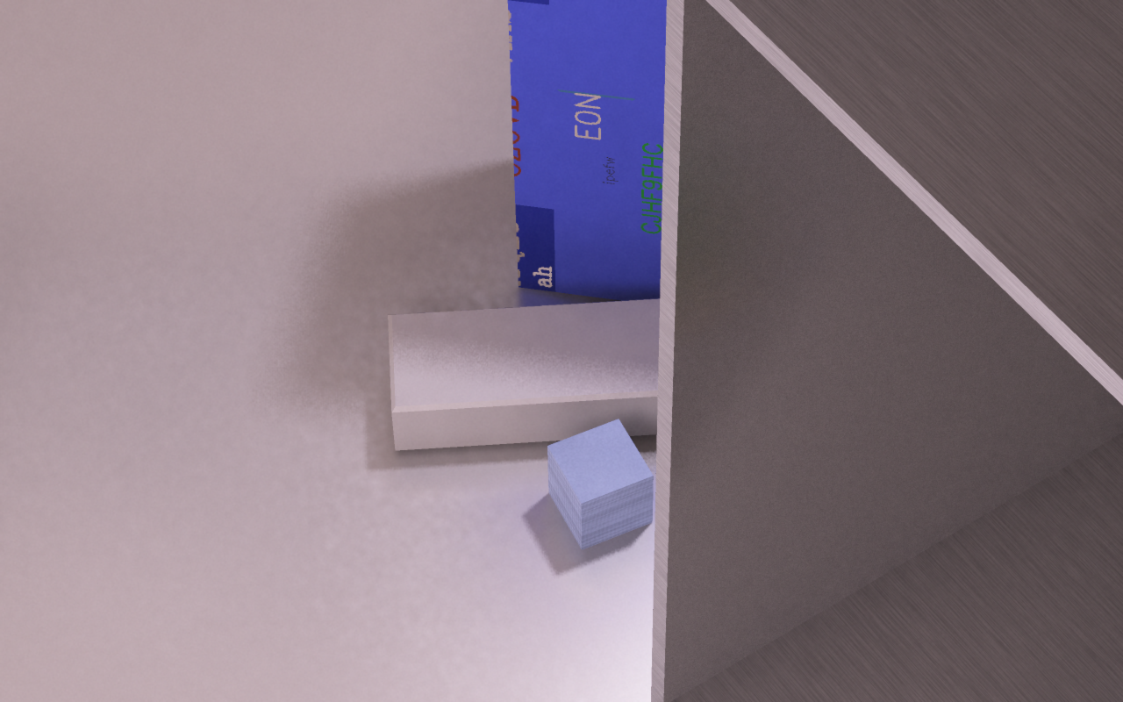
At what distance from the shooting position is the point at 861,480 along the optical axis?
0.827 meters

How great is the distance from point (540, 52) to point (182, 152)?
185 mm

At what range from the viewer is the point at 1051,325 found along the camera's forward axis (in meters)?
0.553

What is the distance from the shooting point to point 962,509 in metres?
0.880

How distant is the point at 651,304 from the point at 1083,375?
14.6 centimetres

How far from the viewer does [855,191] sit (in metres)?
0.718

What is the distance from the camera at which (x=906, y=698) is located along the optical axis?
2.787 ft

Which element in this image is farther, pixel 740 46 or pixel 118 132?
pixel 118 132

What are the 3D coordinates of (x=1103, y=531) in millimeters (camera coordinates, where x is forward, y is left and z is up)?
(887, -170, -57)

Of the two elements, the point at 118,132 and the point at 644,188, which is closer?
the point at 644,188

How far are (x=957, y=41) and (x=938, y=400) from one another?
0.785ft

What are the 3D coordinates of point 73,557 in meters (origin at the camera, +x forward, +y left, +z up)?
(0.894, 0.154, -0.065)

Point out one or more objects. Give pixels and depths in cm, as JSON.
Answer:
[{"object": "block", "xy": [523, 373], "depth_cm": 90.9}]

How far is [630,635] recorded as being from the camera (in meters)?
0.873

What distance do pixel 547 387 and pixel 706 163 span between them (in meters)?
0.245

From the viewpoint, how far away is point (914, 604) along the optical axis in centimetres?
87.1

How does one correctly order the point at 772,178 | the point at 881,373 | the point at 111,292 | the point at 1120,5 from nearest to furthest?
the point at 1120,5
the point at 772,178
the point at 881,373
the point at 111,292

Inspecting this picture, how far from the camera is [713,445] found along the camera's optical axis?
0.762m
